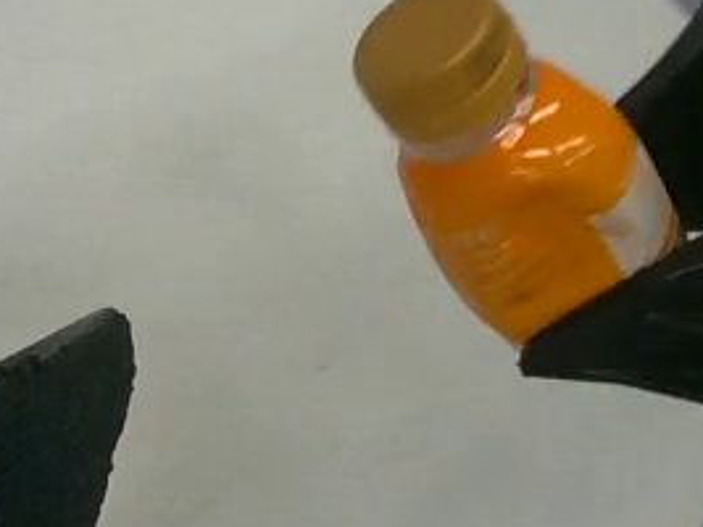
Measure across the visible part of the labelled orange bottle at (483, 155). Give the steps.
Real size: about 5.5 cm
Edge pixels: (408, 203), (589, 89)
Size in the image = sqrt((589 - 408)^2 + (203 - 89)^2) = 214 px
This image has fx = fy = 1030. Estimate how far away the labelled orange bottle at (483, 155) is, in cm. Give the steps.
Depth = focal length * real size / size in the image = 1030 * 5.5 / 214 = 26.5 cm
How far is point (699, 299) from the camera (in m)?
0.273
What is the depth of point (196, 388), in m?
0.446
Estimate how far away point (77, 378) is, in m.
0.132
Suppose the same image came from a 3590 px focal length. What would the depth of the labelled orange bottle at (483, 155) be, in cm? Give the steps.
Depth = focal length * real size / size in the image = 3590 * 5.5 / 214 = 92.3 cm
